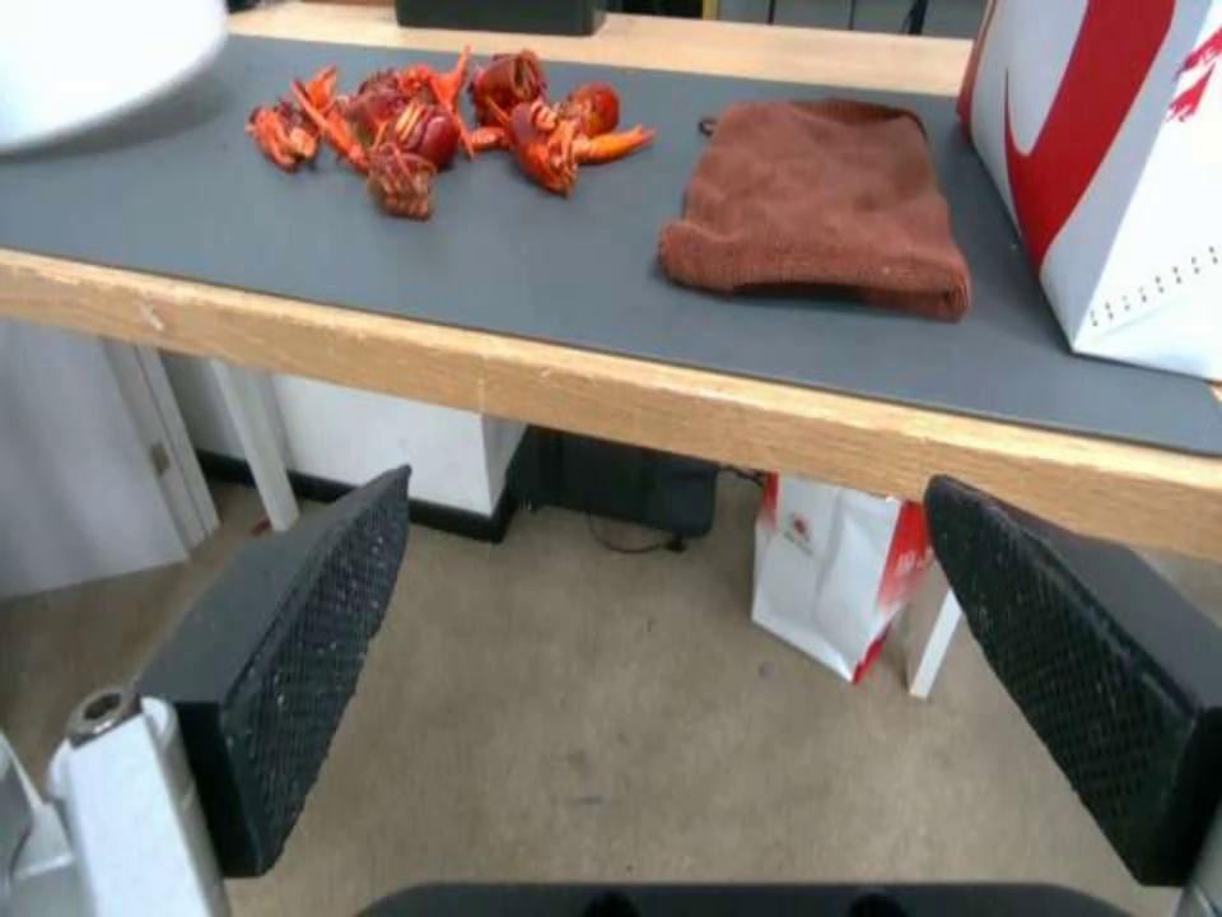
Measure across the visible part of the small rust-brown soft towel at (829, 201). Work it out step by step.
Real span ~ 12.6 cm
Opposite edges: (689, 184), (947, 216)
Span in the image = sqrt((947 - 689)**2 + (216 - 184)**2) = 260 px
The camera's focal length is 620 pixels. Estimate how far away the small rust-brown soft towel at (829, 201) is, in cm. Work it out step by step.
Distance = focal length * real span / span in the image = 620 * 12.6 / 260 = 30.0 cm
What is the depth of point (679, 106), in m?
0.486
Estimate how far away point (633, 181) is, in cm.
37.0
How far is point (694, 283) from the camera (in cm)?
27.4
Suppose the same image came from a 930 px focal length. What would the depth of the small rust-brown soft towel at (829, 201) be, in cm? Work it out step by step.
Distance = focal length * real span / span in the image = 930 * 12.6 / 260 = 45.1 cm
